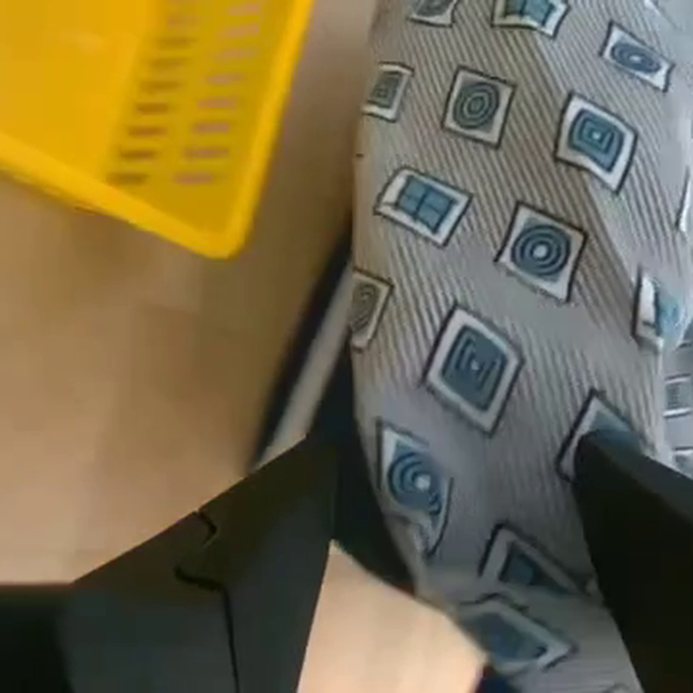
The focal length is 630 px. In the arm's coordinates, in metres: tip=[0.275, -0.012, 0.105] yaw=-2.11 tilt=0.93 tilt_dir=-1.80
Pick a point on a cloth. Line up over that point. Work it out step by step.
Cloth: pixel (570, 212)
Going straight down, the gripper lands at: (469, 457)
Error right in the picture ≈ 0.018 m
Error up in the picture ≈ 0.044 m
Picture right, in the arm's axes = (cos(yaw), sin(yaw)) = (cos(-2.11), sin(-2.11)) = (-0.513, -0.858)
Picture up, in the arm's axes = (-sin(yaw), cos(yaw)) = (0.858, -0.513)
Move = error right · picture right + error up · picture up = 0.018 · (-0.513, -0.858) + 0.044 · (0.858, -0.513) = (0.029, -0.038) m
New position = tip + move = (0.275, -0.012) + (0.029, -0.038) = (0.304, -0.050) m
Distance to move = √(0.029² + (-0.038)²) = 0.048 m
Lined up before moving (within 0.02 m)? 0.048 ≥ 0.02, so no
